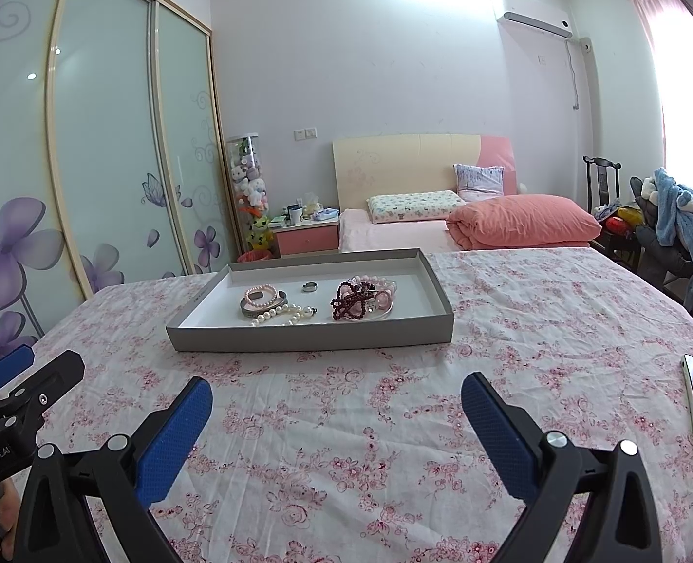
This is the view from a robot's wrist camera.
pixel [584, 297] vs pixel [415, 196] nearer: pixel [584, 297]
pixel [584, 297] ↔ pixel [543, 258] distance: 0.15 metres
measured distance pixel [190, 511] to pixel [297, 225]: 2.02 metres
